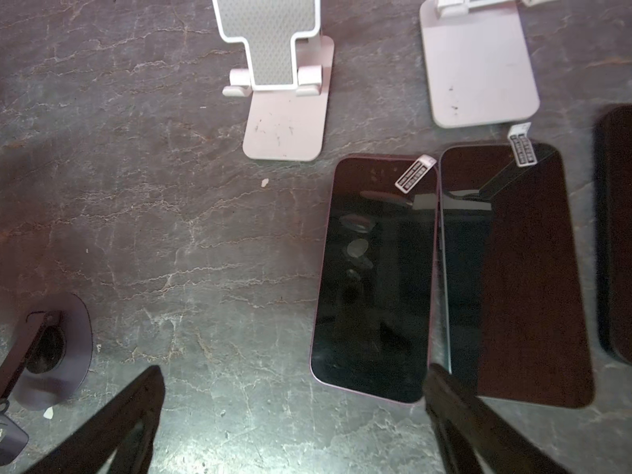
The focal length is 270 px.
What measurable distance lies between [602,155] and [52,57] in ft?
1.708

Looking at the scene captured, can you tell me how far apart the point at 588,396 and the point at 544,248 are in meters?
0.075

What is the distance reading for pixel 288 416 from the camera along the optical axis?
0.175 metres

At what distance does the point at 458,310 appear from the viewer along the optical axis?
173 millimetres

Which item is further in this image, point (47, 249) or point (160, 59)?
point (160, 59)

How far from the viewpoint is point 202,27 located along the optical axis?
0.260 meters

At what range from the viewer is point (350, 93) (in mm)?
224

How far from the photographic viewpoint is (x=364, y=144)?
0.213 metres

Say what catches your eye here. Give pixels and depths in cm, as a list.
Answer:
- cropped stand (477,69): 20.7 cm
- pink-edged phone (374,279): 18.1 cm
- tabbed phone (518,279): 17.3 cm
- tabletop (161,229): 21.4 cm
- pale stand (284,107): 22.0 cm

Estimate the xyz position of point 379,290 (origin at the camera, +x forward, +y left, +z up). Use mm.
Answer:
(179, -40, -32)

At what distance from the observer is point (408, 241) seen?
183 millimetres

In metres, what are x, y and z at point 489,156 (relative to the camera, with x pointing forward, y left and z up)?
(0.189, -0.114, 0.050)

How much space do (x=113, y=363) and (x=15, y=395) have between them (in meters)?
0.095

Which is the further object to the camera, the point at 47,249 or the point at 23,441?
the point at 47,249

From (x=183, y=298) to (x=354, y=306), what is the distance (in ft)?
0.423

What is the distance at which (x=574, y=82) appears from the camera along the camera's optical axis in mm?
205

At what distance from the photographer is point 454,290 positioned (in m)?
0.175

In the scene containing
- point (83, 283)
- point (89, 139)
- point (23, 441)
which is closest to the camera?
point (23, 441)
